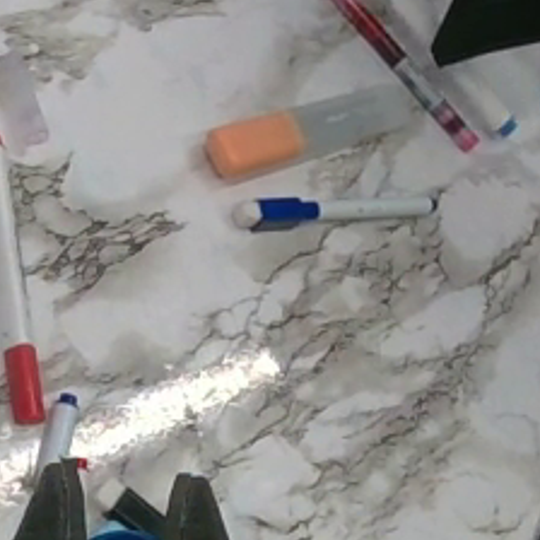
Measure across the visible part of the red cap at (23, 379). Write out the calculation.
Real size ≈ 3.1 cm
Opposite edges: (18, 344), (31, 423)
Size in the image = √((31 − 18)² + (423 − 344)²) = 80 px
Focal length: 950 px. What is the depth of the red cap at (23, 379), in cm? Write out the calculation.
Distance from the camera = focal length × real size ÷ size in the image = 950 × 3.1 ÷ 80 = 36.8 cm
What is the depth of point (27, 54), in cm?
41.9
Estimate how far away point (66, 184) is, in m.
0.41
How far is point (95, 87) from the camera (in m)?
0.43
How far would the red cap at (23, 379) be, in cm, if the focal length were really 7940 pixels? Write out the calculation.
Distance from the camera = focal length × real size ÷ size in the image = 7940 × 3.1 ÷ 80 = 307.7 cm
